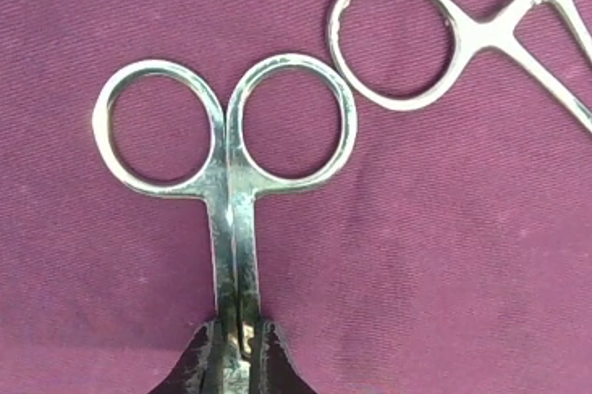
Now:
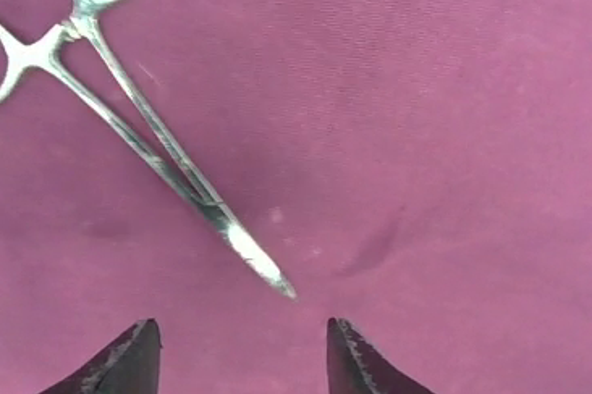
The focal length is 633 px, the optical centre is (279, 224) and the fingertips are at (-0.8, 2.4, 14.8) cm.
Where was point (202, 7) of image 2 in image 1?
out of view
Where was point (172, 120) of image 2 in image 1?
out of view
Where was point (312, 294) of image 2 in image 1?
out of view
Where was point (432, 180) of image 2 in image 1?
out of view
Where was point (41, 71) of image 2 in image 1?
[493, 52]
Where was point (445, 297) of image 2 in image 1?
out of view
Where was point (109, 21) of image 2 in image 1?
out of view
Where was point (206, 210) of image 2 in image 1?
out of view
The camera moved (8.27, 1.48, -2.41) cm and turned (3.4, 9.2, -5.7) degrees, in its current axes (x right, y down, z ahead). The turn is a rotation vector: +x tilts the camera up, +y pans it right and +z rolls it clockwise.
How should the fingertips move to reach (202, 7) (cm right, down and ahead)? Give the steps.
In image 1: out of view, so can't triangulate
Depth ≈ 15.5 cm
Right of the camera = (x - centre x) * depth / focal length = (202 - 279) * 15.5 / 633 = -1.9 cm
Down from the camera = (y - centre y) * depth / focal length = (7 - 224) * 15.5 / 633 = -5.3 cm
From the fingertips = (right, down, depth) - fingertips = (-1.9, -5.3, 15.5) - (-0.8, 2.4, 14.8) = (-1.1, -7.7, 0.7) cm
Between the fingers? no
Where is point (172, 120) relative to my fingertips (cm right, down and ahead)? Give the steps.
In image 1: out of view, so can't triangulate
Depth ≈ 16.4 cm
Right of the camera = (x - centre x) * depth / focal length = (172 - 279) * 16.4 / 633 = -2.8 cm
Down from the camera = (y - centre y) * depth / focal length = (120 - 224) * 16.4 / 633 = -2.7 cm
From the fingertips = (right, down, depth) - fingertips = (-2.8, -2.7, 16.4) - (-0.8, 2.4, 14.8) = (-2.0, -5.1, 1.6) cm
Between the fingers? no
